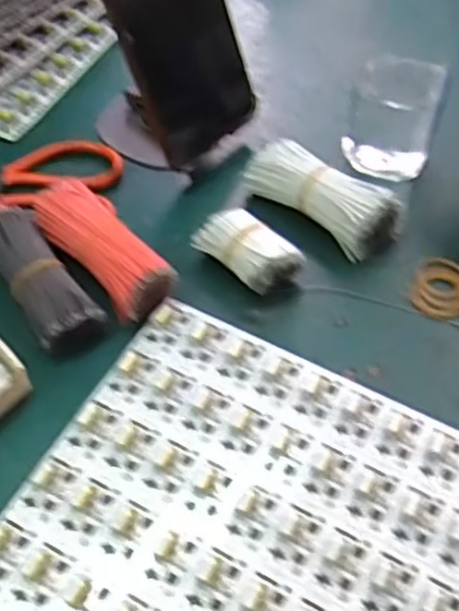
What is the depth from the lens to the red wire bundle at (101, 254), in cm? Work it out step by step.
Edges: (46, 188), (158, 305)
Actual span across the view ≈ 9.0 cm
Span in pixels = √((158 − 46)² + (305 − 188)²) = 162 px
Focal length ≈ 700 px
Depth = focal length × actual span ÷ span in pixels = 700 × 9.0 ÷ 162 = 38.9 cm
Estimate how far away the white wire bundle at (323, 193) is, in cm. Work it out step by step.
Edges: (259, 149), (392, 240)
Actual span across the view ≈ 9.6 cm
Span in pixels = √((392 − 259)² + (240 − 149)²) = 161 px
Depth = focal length × actual span ÷ span in pixels = 700 × 9.6 ÷ 161 = 41.7 cm
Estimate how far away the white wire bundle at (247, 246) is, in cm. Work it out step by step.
Edges: (207, 218), (291, 280)
Actual span across the view ≈ 5.8 cm
Span in pixels = √((291 − 207)² + (280 − 218)²) = 104 px
Depth = focal length × actual span ÷ span in pixels = 700 × 5.8 ÷ 104 = 39.0 cm
